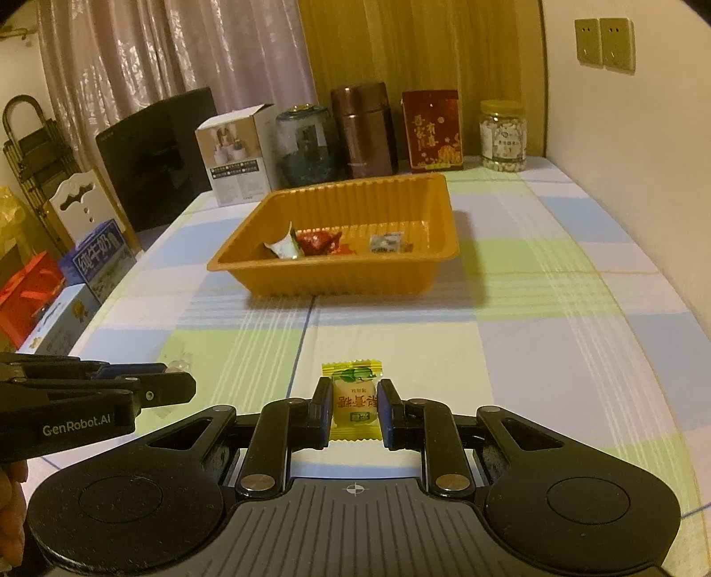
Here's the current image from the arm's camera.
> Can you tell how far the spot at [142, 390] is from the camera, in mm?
132 mm
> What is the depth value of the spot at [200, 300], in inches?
16.2 in
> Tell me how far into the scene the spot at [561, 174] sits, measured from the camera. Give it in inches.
21.6 in
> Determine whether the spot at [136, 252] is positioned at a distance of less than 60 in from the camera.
yes
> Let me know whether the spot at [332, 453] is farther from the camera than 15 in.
no
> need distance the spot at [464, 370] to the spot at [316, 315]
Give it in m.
0.165 m
